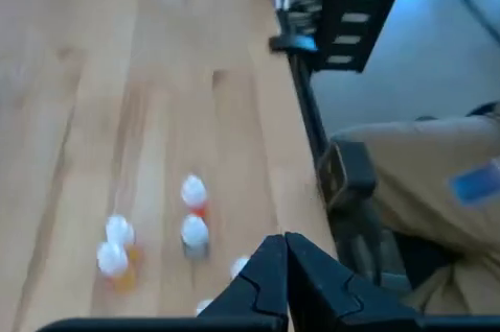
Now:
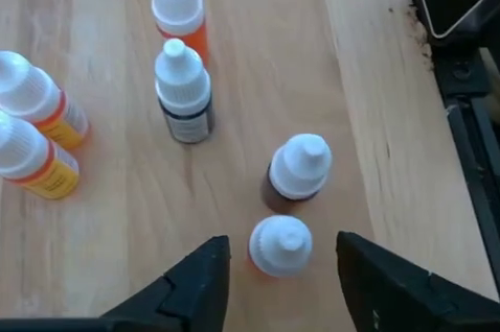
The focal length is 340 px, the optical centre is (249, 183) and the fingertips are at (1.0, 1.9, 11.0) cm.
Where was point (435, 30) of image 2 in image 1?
[325, 204]
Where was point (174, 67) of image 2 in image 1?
[192, 227]
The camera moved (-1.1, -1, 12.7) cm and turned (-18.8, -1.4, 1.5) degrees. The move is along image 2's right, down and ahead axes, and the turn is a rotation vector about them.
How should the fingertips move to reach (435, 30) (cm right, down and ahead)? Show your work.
Match in image 1: (325, 204)
Lens distortion: small
Corrected for the turn = (325, 204) rotated by (18.8, 1.4, -1.5) degrees = (336, 88)
Disparity in x = 336 - 435 = -99 px
Pixels from centre = 336 - 249 = 87 px
Depth = (focal length * move right - pixels from centre * move ahead) / disparity = (340 * (-1.1) - 87 * 12.7) / (-99) = (-374 - 1104.9) / (-99) = -1478.9 / (-99) = 14.9 cm
Right of the camera ≈ 8.3 cm
Down from the camera ≈ -6.8 cm
Offset = (right, down, depth) - fingertips = (8.3, -6.8, 14.9) - (1.0, 1.9, 11.0) = (7.3, -8.7, 3.9) cm
Is that point where the fingertips would close? no
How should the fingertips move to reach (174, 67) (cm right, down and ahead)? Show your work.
Match in image 1: (192, 227)
Lens distortion: small
Corrected for the turn = (192, 227) rotated by (18.8, 1.4, -1.5) degrees = (200, 116)
Disparity in y = 116 - 67 = 49 px
Pixels from centre = 116 - 183 = -67 px
Depth = (focal length * move down - pixels from centre * move ahead) / disparity = (340 * (-1) - (-67) * 12.7) / 49 = (-340 - (-850.9)) / 49 = 510.9 / 49 = 10.4 cm
Right of the camera = (x - centre x) * depth / focal length = (174 - 249) * 10.4 / 340 = -2.3 cm
Down from the camera = (y - centre y) * depth / focal length = (67 - 183) * 10.4 / 340 = -3.5 cm
Offset = (right, down, depth) - fingertips = (-2.3, -3.5, 10.4) - (1.0, 1.9, 11.0) = (-3.3, -5.4, -0.6) cm
Is that point where the fingertips would close? no
